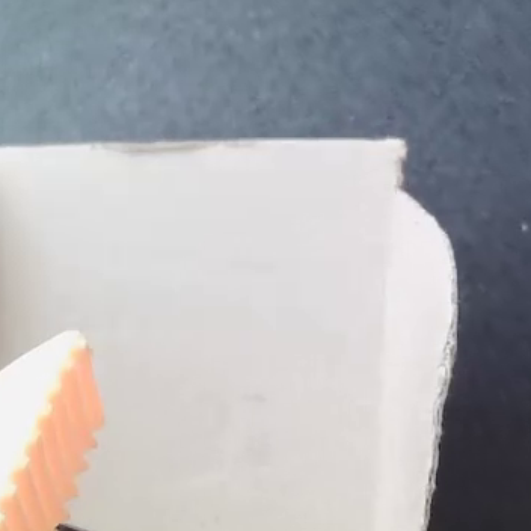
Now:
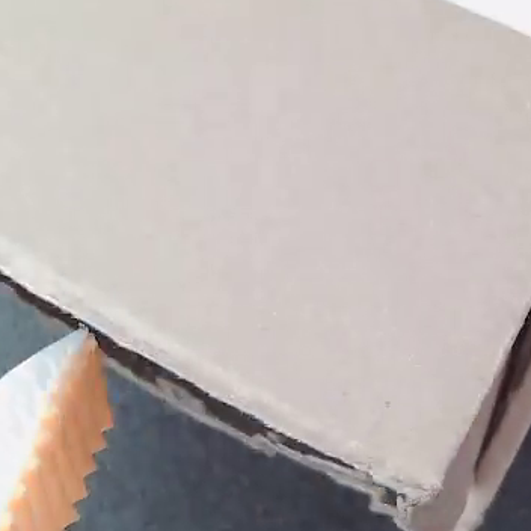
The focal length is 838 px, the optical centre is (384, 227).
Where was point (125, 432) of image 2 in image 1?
out of view
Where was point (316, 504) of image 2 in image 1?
out of view
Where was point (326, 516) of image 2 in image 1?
out of view
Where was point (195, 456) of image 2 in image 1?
out of view
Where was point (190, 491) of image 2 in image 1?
out of view
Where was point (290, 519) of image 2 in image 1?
out of view
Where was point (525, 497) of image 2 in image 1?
out of view
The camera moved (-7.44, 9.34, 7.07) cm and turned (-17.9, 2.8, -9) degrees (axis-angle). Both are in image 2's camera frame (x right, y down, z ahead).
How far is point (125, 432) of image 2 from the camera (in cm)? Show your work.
Same point in image 1: out of view, so can't triangulate
Depth by eye ~ 28.0 cm
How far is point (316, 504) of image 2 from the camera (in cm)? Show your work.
Same point in image 1: out of view, so can't triangulate
Depth by eye ~ 26.3 cm
